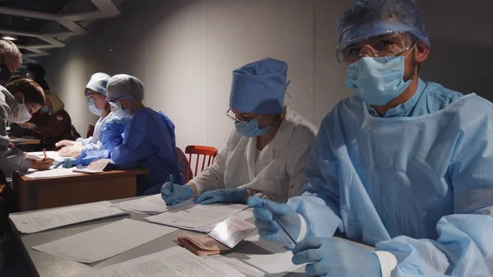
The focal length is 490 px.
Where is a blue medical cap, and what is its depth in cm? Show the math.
Pixel: (260, 87)
Endpoints: (231, 107), (287, 67)
Apparent size = √((287 − 231)² + (107 − 67)²) = 69 px
Real size ≈ 20.8 cm
Depth = focal length × real size ÷ apparent size = 490 × 20.8 ÷ 69 = 147.7 cm
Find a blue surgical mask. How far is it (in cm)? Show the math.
Pixel: (378, 79)
Endpoints: (347, 80), (412, 79)
Apparent size = √((412 − 347)² + (80 − 79)²) = 65 px
Real size ≈ 13.9 cm
Depth = focal length × real size ÷ apparent size = 490 × 13.9 ÷ 65 = 104.8 cm
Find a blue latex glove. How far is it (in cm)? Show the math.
Pixel: (222, 196)
Endpoints: (194, 199), (245, 194)
Apparent size = √((245 − 194)² + (199 − 194)²) = 51 px
Real size ≈ 14.7 cm
Depth = focal length × real size ÷ apparent size = 490 × 14.7 ÷ 51 = 141.2 cm
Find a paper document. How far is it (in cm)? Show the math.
Pixel: (105, 240)
Endpoints: (33, 248), (176, 228)
Apparent size = √((176 − 33)² + (248 − 228)²) = 144 px
Real size ≈ 32.6 cm
Depth = focal length × real size ÷ apparent size = 490 × 32.6 ÷ 144 = 110.9 cm
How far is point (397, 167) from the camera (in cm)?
104.9
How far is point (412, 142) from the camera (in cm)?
103.8
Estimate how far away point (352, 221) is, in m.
1.117
